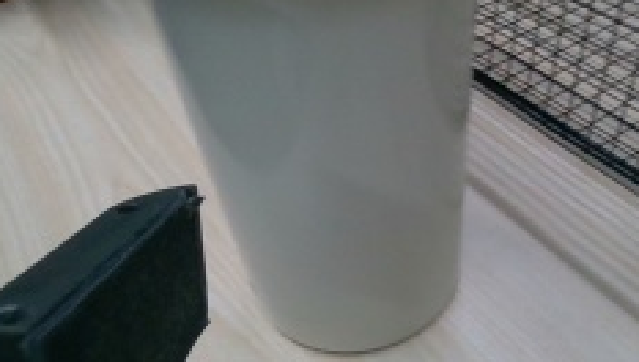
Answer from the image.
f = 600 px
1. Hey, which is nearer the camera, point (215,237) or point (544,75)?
Point (215,237).
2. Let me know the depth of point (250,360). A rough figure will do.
21 cm.
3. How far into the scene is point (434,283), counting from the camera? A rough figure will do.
19 cm.
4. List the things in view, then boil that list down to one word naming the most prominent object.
Cup
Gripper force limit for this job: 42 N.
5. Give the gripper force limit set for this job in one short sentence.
The gripper force limit is 42 N.
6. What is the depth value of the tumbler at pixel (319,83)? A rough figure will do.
13 cm.
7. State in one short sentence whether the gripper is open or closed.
Only one dark finger is clearly visible, so it can't be told whether the gripper is open or closed.
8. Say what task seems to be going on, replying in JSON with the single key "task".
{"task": "reaching toward or handling a plain grey cup-like object"}
